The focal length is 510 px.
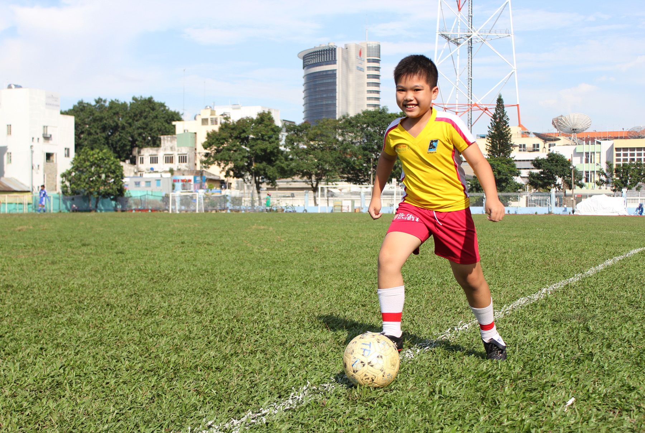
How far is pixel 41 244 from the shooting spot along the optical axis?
10531 mm

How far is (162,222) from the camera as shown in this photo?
20562 millimetres

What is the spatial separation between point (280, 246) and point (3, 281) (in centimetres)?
502

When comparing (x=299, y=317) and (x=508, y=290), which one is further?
(x=508, y=290)

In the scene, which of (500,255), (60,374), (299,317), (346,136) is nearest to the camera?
(60,374)

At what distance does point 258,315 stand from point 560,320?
239cm

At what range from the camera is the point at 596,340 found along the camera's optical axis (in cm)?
335

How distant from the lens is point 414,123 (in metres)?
3.16

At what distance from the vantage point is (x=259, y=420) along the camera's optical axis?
223 cm

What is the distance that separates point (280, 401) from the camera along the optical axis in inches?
96.0

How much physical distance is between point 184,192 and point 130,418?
43277 millimetres

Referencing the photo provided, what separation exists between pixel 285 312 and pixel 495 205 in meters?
2.16

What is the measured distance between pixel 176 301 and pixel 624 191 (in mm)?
39253

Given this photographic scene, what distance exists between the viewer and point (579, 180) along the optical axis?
201 feet

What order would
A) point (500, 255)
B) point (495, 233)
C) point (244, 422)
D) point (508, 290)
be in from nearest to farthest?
1. point (244, 422)
2. point (508, 290)
3. point (500, 255)
4. point (495, 233)

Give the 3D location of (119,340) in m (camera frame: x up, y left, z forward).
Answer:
(-0.86, 1.41, 3.52)

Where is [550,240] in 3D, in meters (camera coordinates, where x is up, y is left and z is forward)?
(-0.53, -5.04, 11.19)

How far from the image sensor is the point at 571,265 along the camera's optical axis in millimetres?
7078

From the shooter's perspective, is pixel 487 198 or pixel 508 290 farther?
pixel 508 290

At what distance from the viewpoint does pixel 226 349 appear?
327cm

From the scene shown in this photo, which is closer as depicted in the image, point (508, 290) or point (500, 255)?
point (508, 290)

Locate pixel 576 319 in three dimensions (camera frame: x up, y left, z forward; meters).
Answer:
(-0.80, -1.97, 3.94)

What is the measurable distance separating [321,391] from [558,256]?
677cm
